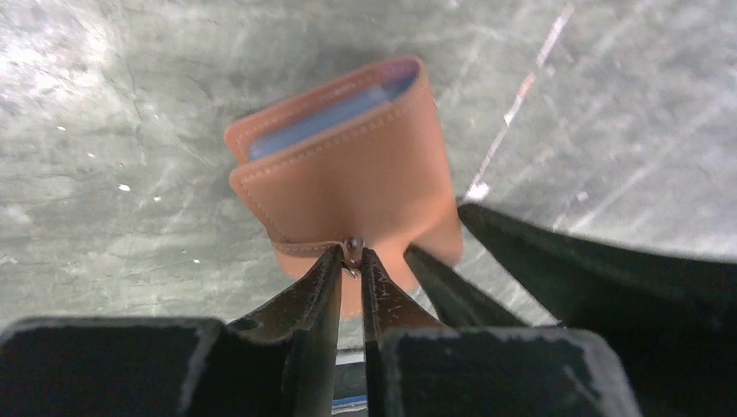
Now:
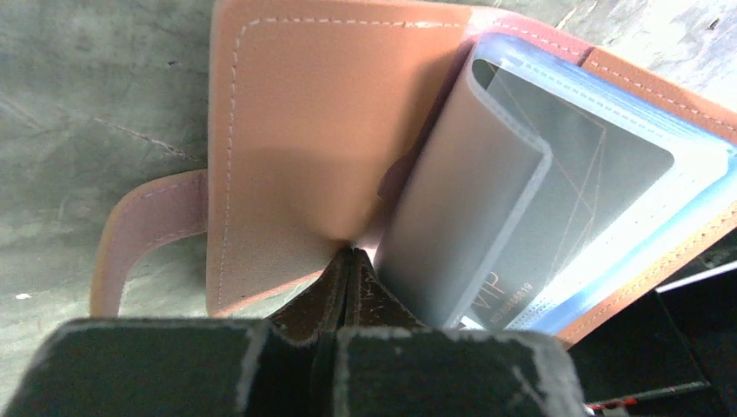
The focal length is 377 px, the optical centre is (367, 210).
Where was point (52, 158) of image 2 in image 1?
[215, 183]
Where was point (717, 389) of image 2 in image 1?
out of view
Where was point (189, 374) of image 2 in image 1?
on the gripper
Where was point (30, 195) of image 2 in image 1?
[205, 202]
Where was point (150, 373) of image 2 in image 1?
on the gripper
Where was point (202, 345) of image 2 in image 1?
on the gripper
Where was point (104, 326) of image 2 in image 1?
on the gripper
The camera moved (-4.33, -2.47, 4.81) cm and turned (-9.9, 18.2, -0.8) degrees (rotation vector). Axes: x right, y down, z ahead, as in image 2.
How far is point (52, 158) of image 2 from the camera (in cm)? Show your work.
Match in image 1: (215, 183)
Lens distortion: small
Corrected for the turn = (215, 183) rotated by (9.9, -18.2, 0.8) degrees = (41, 98)
Parallax in y = 98 - 158 = -60 px
Pixels from centre = 98 - 210 = -112 px
Depth = (focal length * move down - pixels from centre * move ahead) / parallax = (377 * (-2.47) - (-112) * 4.81) / (-60) = (-931.19 - (-538.72)) / (-60) = -392.47 / (-60) = 6.5 cm
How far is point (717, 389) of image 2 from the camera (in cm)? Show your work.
Match in image 1: out of view, so can't triangulate
Estimated depth: about 14.2 cm
